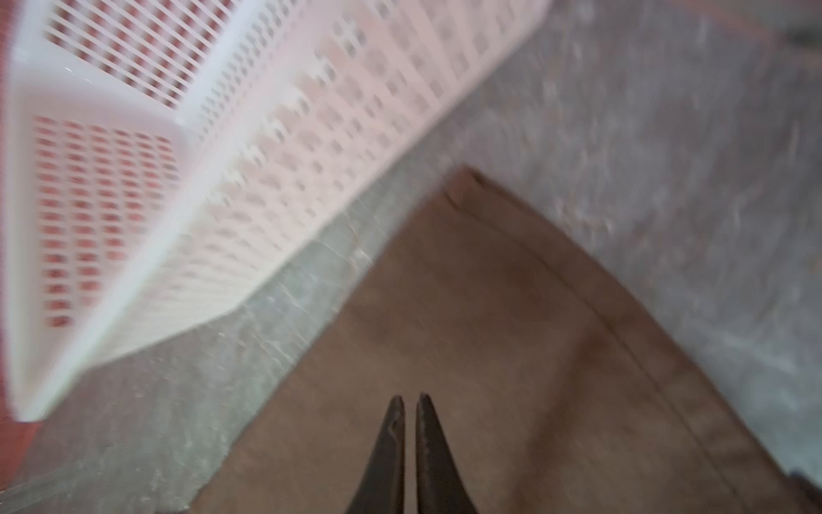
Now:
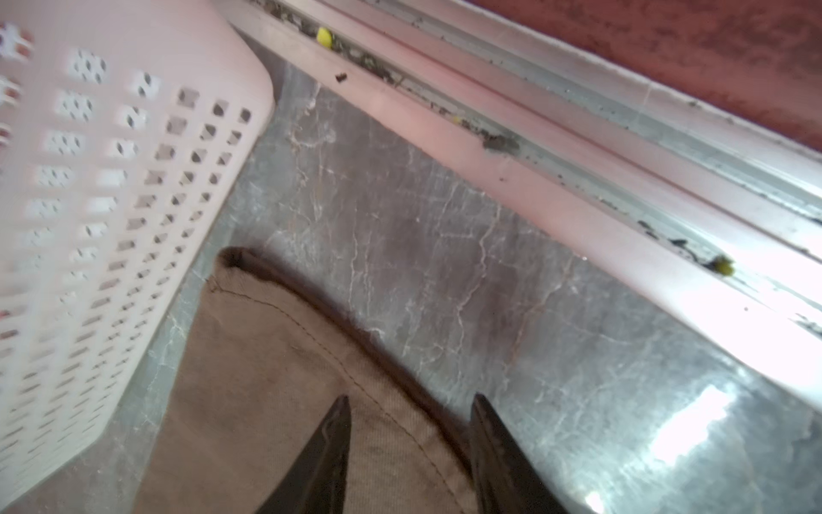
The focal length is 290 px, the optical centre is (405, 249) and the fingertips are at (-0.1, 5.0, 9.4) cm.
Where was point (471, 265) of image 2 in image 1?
[770, 154]
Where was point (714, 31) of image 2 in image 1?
out of view
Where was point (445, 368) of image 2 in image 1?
[699, 266]
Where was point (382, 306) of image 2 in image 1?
[618, 195]
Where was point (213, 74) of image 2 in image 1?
out of view
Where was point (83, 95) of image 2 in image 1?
out of view
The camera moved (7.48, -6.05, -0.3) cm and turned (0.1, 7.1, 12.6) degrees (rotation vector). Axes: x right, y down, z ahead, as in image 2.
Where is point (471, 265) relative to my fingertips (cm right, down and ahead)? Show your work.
In image 1: (770, 154)
Lens distortion: small
With the camera's turn undone = (770, 154) rotated by (-0.1, -7.1, -12.6) degrees = (665, 102)
Shift in x = 665 - 471 = 194 px
Pixels from centre = 665 - 405 = 260 px
Depth = (focal length * move right - pixels from centre * move ahead) / shift = (290 * 7.48 - 260 * (-0.3)) / 194 = (2169.2 - (-78)) / 194 = 2247.2 / 194 = 11.6 cm
Right of the camera = (x - centre x) * depth / focal length = (471 - 405) * 11.6 / 290 = 2.6 cm
Down from the camera = (y - centre y) * depth / focal length = (265 - 249) * 11.6 / 290 = 0.6 cm
Offset = (right, down, depth) - fingertips = (2.6, 0.6, 11.6) - (-0.1, 5.0, 9.4) = (2.7, -4.4, 2.2) cm
Would the fingertips close on that exact spot? no
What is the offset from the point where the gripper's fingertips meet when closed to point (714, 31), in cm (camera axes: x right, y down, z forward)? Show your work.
In image 1: out of view, so can't triangulate
Estimated depth: about 9.6 cm
Right of the camera: about 10.3 cm
Down from the camera: about -6.8 cm
Offset = (right, down, depth) - fingertips = (10.3, -6.8, 9.6) - (-0.1, 5.0, 9.4) = (10.4, -11.8, 0.2) cm
Would the fingertips close on that exact spot? no
